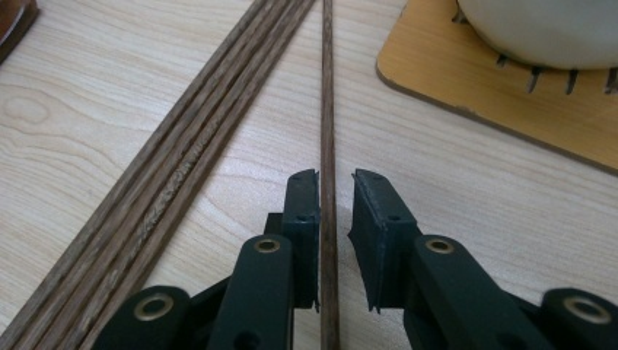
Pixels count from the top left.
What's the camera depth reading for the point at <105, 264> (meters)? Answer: 0.119 meters
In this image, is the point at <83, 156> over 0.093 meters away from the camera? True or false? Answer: true
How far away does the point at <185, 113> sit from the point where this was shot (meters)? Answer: 0.141 meters
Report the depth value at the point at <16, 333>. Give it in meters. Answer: 0.112 meters
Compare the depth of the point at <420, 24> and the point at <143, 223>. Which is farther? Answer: the point at <420, 24>
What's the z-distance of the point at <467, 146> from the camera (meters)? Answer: 0.134 meters
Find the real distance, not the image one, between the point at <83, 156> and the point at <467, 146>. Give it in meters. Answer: 0.168 meters
